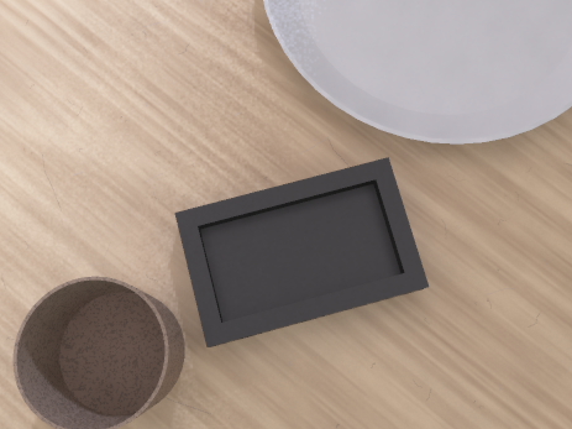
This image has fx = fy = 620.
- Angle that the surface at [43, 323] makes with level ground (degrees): 88 deg
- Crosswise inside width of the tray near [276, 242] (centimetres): 4 centimeters
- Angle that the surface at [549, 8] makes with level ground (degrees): 0 deg
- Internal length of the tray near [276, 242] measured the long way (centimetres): 8 centimeters
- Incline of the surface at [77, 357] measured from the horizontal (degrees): 0 deg
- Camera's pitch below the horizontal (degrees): 78 deg
